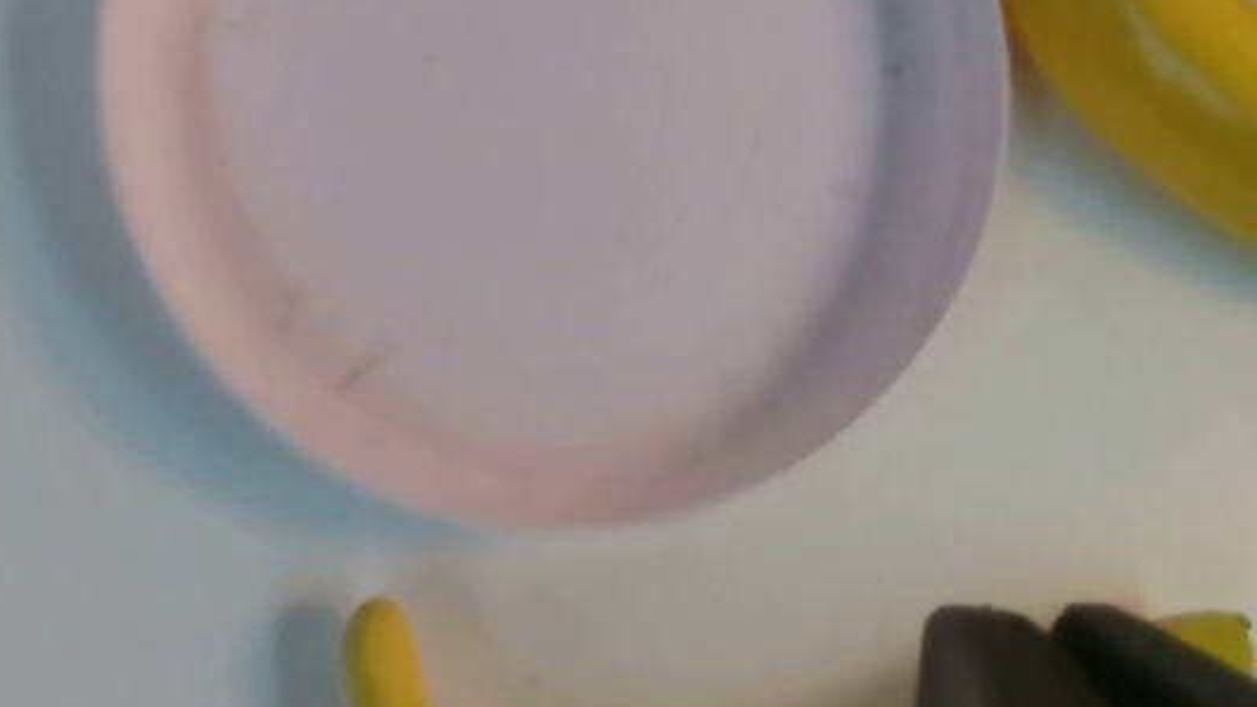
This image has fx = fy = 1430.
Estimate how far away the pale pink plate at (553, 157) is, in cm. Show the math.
Physical size ≈ 18.4 cm
Edge pixels: (115, 175), (994, 175)
Size in pixels = 994 − 115 = 879 px
Depth = focal length × physical size ÷ size in pixels = 1430 × 18.4 ÷ 879 = 29.9 cm
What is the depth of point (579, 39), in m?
0.311
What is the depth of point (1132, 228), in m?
0.313
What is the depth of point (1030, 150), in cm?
31.5
